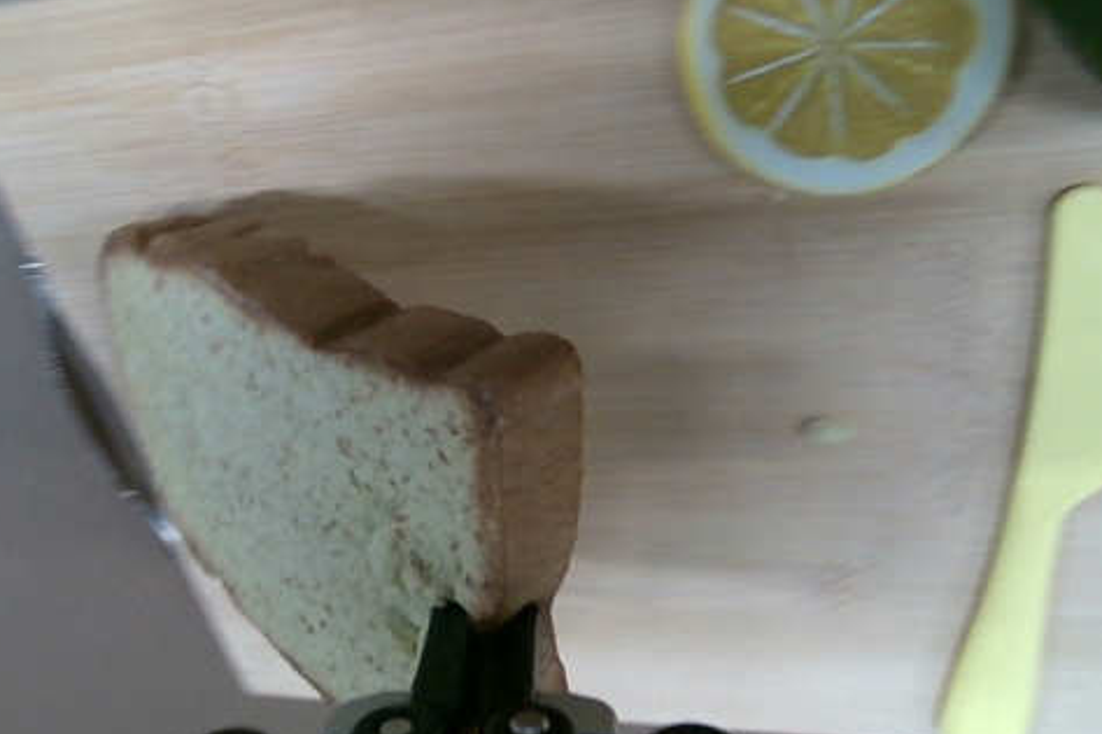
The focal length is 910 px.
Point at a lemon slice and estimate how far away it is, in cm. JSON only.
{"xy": [849, 24], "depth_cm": 16.4}
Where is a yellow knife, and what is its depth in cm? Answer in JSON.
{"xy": [1082, 432], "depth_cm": 19.8}
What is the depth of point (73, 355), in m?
0.264
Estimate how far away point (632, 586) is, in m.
0.254
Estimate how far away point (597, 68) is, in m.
0.181
